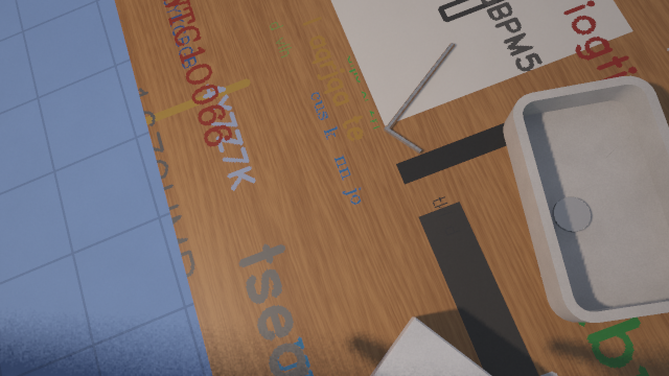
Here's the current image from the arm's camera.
point-to-point distance the spot at (234,301)–the hex key at (412,97): 15 cm
the spot at (48,158) z distance from camera: 30 cm
lens-to-spot at (451,233) distance: 26 cm
